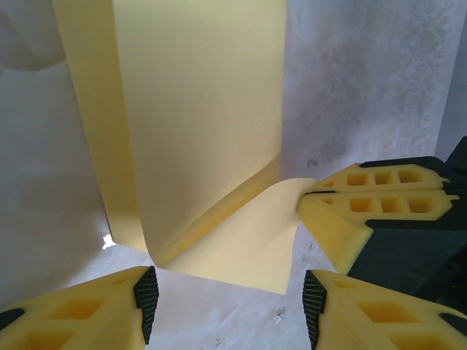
* **left or right from the fingertips to the yellow paper at pixel (201, 61):** left
* **required vertical end effector shift to the yellow paper at pixel (201, 61), wrist frame:** 0.064 m up
* **forward gap from the fingertips along the gripper's axis to the yellow paper at pixel (201, 61):** 0.051 m
